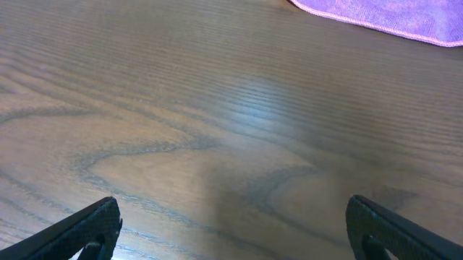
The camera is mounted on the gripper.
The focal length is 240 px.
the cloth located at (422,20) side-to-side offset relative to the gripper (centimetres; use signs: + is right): 20.7
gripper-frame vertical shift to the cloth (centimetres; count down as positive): -7.4
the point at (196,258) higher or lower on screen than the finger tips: lower
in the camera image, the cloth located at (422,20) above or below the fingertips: above
